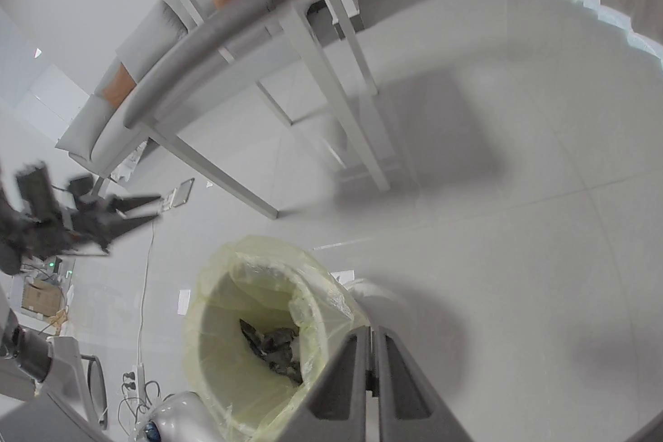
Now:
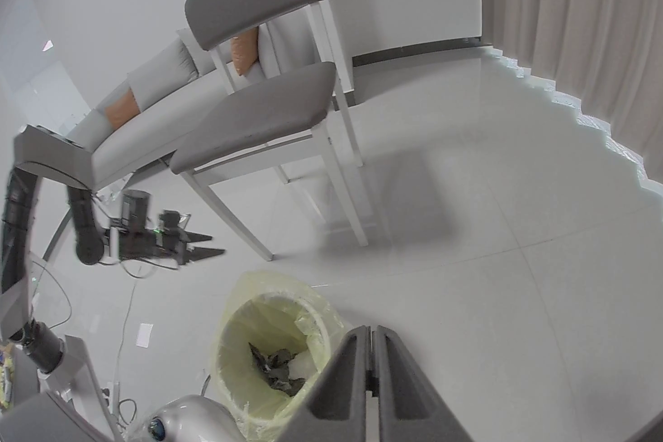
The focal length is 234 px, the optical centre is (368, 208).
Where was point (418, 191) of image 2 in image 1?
[449, 118]
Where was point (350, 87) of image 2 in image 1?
[355, 10]
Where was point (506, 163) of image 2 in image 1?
[557, 83]
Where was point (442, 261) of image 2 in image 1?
[487, 207]
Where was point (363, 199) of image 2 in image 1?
[381, 133]
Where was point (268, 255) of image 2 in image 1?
[272, 213]
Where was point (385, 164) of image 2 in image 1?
[405, 90]
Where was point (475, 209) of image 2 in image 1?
[525, 138]
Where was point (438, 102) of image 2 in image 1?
[463, 17]
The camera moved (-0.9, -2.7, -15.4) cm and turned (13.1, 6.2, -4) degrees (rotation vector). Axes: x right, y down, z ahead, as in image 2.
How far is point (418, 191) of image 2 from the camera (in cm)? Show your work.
Same point in image 1: (449, 118)
Lens distortion: too large to triangulate
Estimated depth ≈ 79.1 cm
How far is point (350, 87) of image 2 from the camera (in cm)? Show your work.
Same point in image 1: (355, 10)
Lens distortion: too large to triangulate
Estimated depth ≈ 123.0 cm
